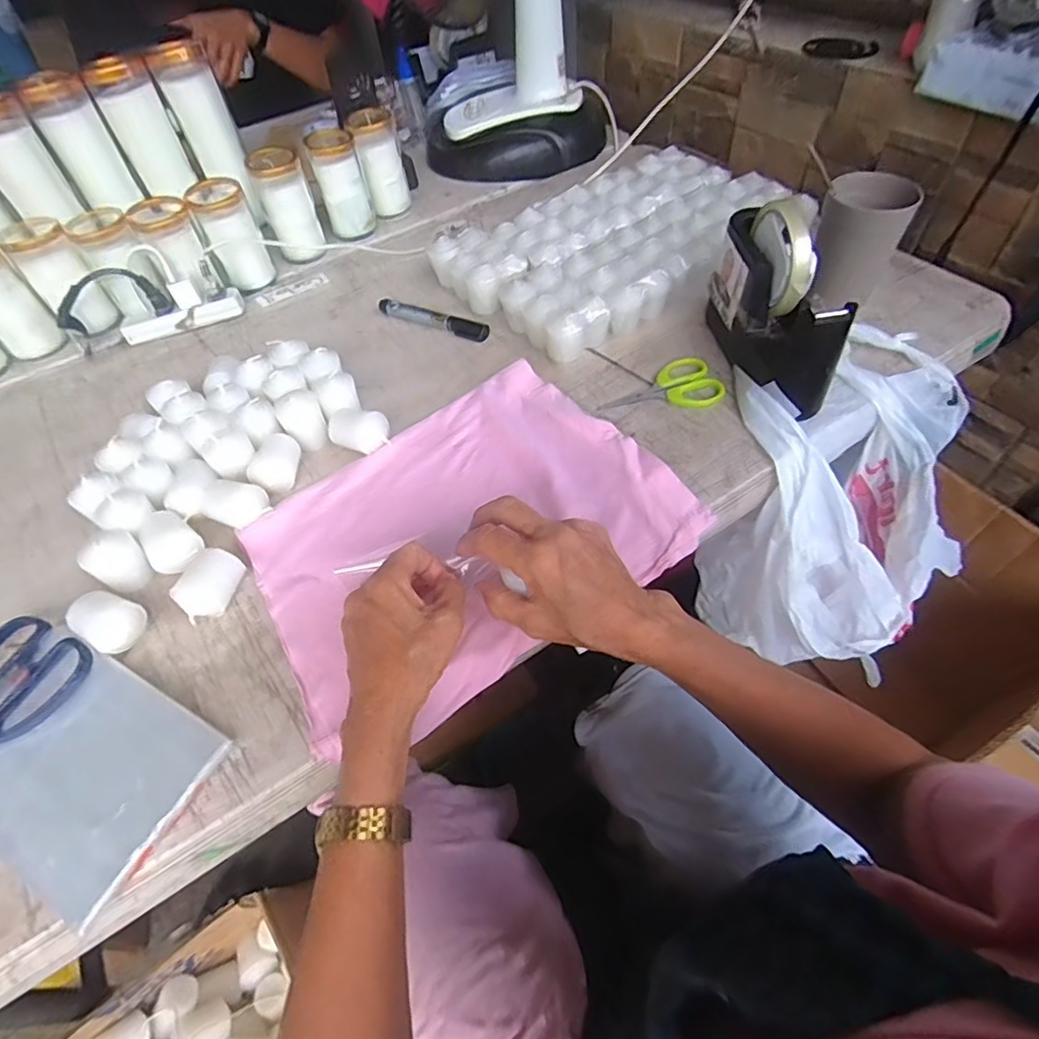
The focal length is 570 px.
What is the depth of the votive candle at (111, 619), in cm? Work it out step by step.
Edges: (77, 599), (135, 644)
Actual size parallel to the image plane ~ 5.4 cm
Size in the image = sqrt((135 - 77)**2 + (644 - 599)**2) = 73 px
Distance from the camera = focal length * actual size / size in the image = 570 * 5.4 / 73 = 42.2 cm
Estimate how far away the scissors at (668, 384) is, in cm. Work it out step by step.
Edges: (607, 403), (722, 400)
Actual size parallel to the image plane ~ 10.7 cm
Size in the image = sqrt((722 - 607)**2 + (403 - 400)**2) = 115 px
Distance from the camera = focal length * actual size / size in the image = 570 * 10.7 / 115 = 53.0 cm
